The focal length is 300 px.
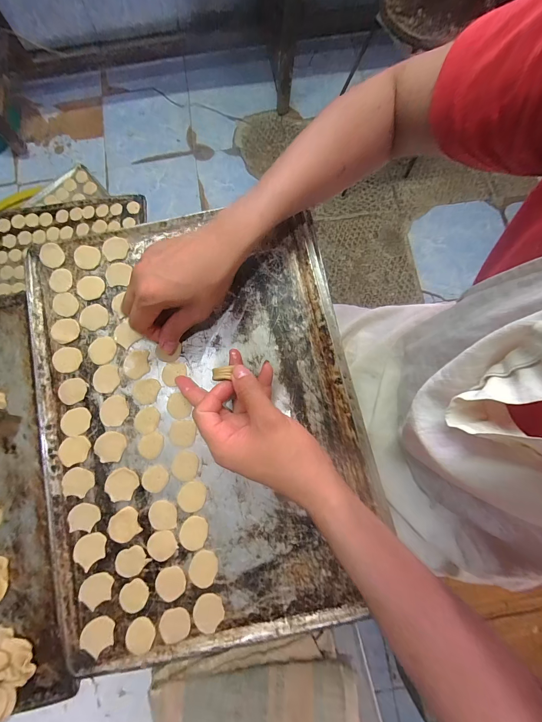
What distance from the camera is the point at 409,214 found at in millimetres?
1274

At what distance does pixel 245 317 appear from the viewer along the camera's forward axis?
348mm

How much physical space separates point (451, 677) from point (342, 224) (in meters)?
1.292

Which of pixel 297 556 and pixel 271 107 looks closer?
pixel 297 556

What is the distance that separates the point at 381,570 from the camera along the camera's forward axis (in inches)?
9.63

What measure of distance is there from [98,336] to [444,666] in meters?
0.415

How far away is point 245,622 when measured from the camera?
0.314m

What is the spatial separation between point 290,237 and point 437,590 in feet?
1.186

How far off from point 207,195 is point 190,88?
1.874ft

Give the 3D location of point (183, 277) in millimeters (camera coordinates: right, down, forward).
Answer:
(-79, -75, 254)

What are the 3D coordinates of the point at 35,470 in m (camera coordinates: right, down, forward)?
(-0.283, 0.128, 0.344)

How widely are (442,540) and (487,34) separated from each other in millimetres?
497

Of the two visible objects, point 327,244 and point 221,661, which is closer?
point 221,661

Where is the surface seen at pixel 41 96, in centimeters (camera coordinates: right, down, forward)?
(-111.4, -128.7, 125.6)

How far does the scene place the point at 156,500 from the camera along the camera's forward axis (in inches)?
12.70

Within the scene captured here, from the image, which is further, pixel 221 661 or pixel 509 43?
pixel 221 661

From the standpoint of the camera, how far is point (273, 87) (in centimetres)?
131.6

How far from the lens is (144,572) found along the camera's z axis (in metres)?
0.315

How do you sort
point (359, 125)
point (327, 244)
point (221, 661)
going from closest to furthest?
point (359, 125), point (221, 661), point (327, 244)

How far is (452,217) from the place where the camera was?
4.183 feet

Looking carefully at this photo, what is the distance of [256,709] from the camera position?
0.312 m

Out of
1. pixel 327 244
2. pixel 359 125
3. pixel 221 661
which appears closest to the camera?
pixel 359 125

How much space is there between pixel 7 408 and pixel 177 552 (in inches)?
10.61
